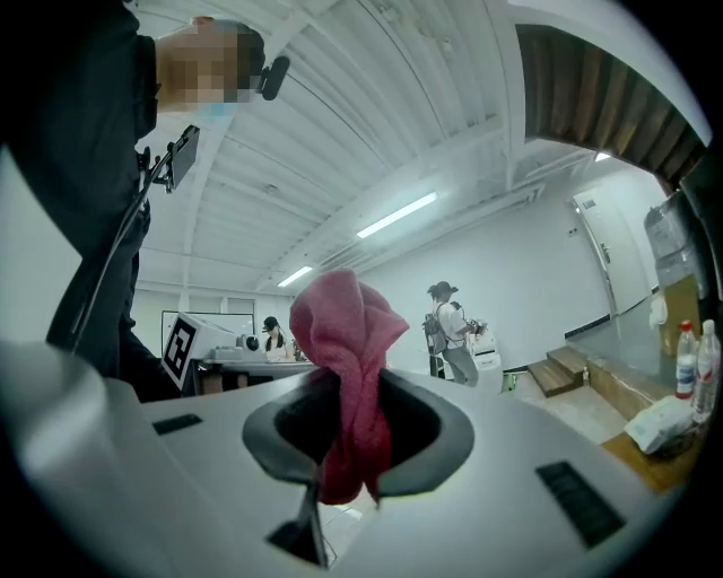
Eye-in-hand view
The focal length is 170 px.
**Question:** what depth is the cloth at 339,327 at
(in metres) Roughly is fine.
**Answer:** 0.10 m

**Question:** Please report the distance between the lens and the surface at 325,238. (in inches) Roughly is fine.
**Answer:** 109 in

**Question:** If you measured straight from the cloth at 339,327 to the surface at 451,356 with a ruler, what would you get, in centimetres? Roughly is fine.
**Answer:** 193 cm

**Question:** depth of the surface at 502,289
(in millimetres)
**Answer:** 2294 mm

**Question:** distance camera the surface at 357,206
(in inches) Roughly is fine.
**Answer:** 89 in

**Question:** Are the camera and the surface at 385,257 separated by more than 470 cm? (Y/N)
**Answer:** N

